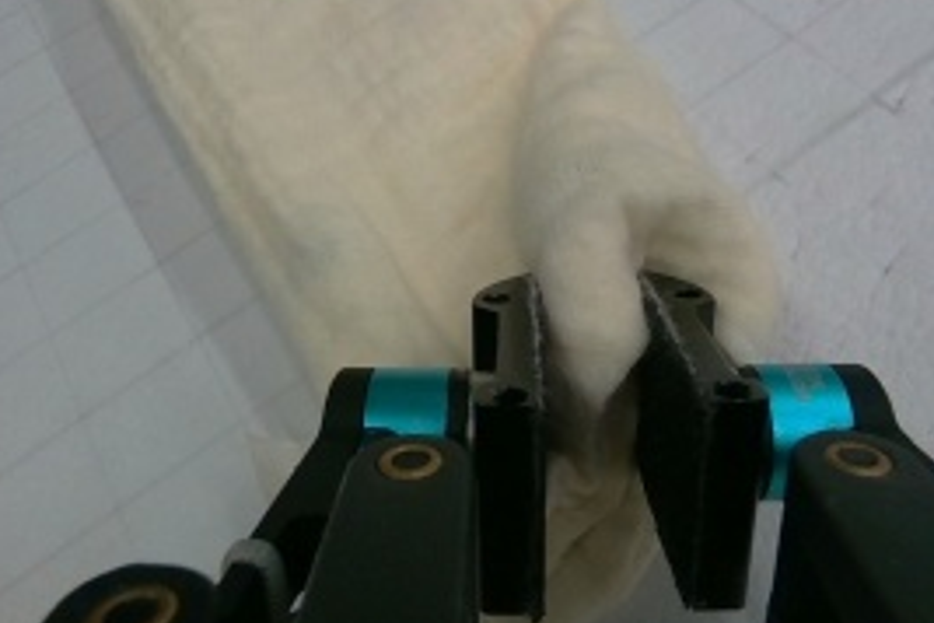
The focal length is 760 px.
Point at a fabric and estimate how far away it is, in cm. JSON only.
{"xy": [418, 106], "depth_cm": 14.3}
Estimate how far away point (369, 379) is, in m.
0.083
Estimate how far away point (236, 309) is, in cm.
13.2
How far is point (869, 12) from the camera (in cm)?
13.8
